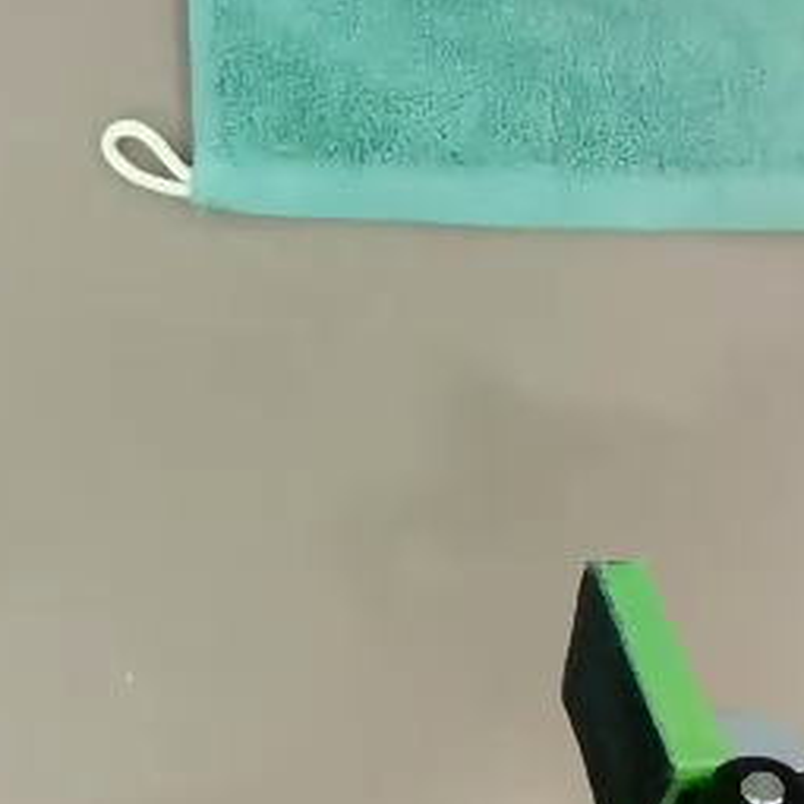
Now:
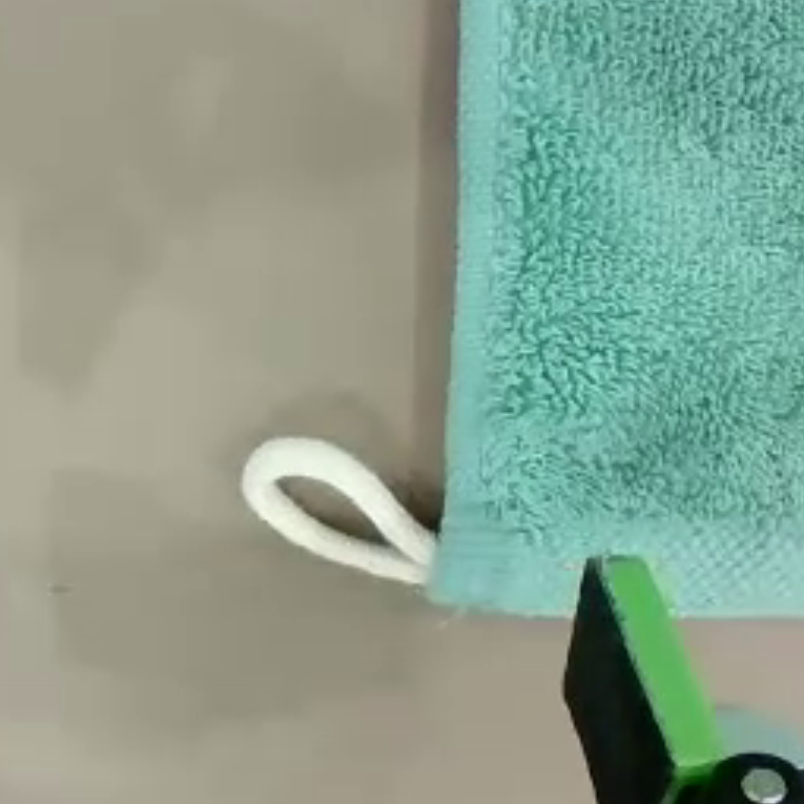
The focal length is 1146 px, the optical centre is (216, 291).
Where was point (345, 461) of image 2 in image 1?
[146, 129]
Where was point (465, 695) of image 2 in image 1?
[218, 266]
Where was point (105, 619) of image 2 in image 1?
[35, 230]
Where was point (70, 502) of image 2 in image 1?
[19, 163]
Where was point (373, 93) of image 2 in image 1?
out of view
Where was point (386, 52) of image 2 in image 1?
out of view
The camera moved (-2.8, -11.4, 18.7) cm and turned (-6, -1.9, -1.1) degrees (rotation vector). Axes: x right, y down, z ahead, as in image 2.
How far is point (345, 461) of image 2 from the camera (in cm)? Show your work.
Same point in image 1: (146, 129)
Lens distortion: small
Corrected for the turn = (146, 129) rotated by (6, 1.9, 1.1) degrees = (187, 4)
Disparity in y = 4 - 461 = -457 px
Pixels from centre = 4 - 291 = -287 px
Depth = (focal length · move down - pixels from centre · move ahead) / disparity = (1146 · (-11.4) - (-287) · 18.7) / (-457) = (-13064.4 - (-5366.9)) / (-457) = -7697.5 / (-457) = 16.8 cm
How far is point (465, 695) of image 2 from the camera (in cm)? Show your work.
Same point in image 1: (218, 266)
Lens distortion: too large to triangulate
Depth by eye ≈ 18.1 cm
